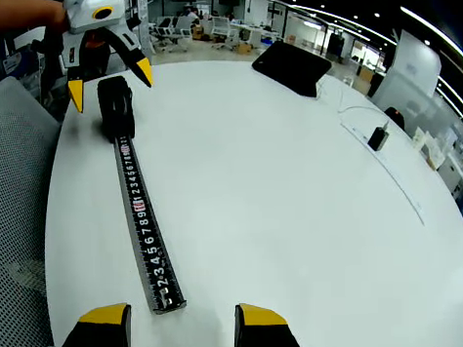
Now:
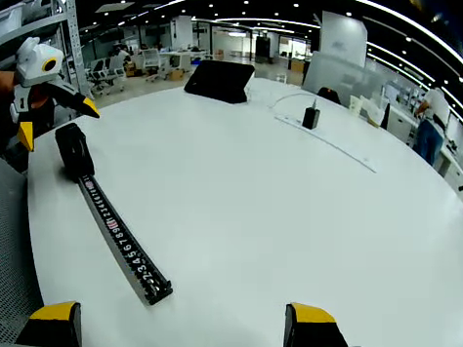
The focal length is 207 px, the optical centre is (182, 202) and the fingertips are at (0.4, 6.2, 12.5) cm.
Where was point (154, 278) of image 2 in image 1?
[170, 288]
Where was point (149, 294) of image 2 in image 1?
[159, 306]
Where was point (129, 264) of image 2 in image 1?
[146, 262]
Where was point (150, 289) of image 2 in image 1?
[162, 300]
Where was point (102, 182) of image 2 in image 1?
[138, 150]
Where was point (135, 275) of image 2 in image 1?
[149, 277]
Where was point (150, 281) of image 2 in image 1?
[165, 290]
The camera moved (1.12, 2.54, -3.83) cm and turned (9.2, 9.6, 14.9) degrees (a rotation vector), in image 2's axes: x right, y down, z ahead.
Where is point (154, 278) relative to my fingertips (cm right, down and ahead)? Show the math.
In image 1: (170, 288)
Lens distortion: small
With the camera's turn undone = (170, 288) rotated by (-9.2, -9.6, -14.9) degrees = (162, 337)
Shift in y = 337 - 278 = 59 px
Pixels from centre = 337 - 202 = 135 px
Depth = (focal length * move down - pixels from centre * move ahead) / shift = (207 * 2.54 - 135 * (-3.83)) / 59 = (525.78 - (-517.05)) / 59 = 1042.83 / 59 = 17.7 cm
Right of the camera ≈ -2.5 cm
Down from the camera ≈ 6.8 cm
From the fingertips = (right, down, depth) - fingertips = (-2.5, 6.8, 17.7) - (0.4, 6.2, 12.5) = (-2.9, 0.6, 5.2) cm
Would the fingertips close on that exact spot? no
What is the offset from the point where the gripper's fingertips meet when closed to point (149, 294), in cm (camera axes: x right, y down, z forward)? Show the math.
In image 1: (159, 306)
Lens distortion: large, but it has little effect on this depth
With the camera's turn undone = (159, 306) rotated by (-9.2, -9.6, -14.9) degrees = (155, 362)
Shift in y = 362 - 294 = 68 px
Pixels from centre = 362 - 202 = 160 px
Depth = (focal length * move down - pixels from centre * move ahead) / shift = (207 * 2.54 - 160 * (-3.83)) / 68 = (525.78 - (-612.8)) / 68 = 1138.58 / 68 = 16.7 cm
Right of the camera ≈ -2.9 cm
Down from the camera ≈ 8.1 cm
From the fingertips = (right, down, depth) - fingertips = (-2.9, 8.1, 16.7) - (0.4, 6.2, 12.5) = (-3.3, 1.9, 4.2) cm
Would the fingertips close on that exact spot? no
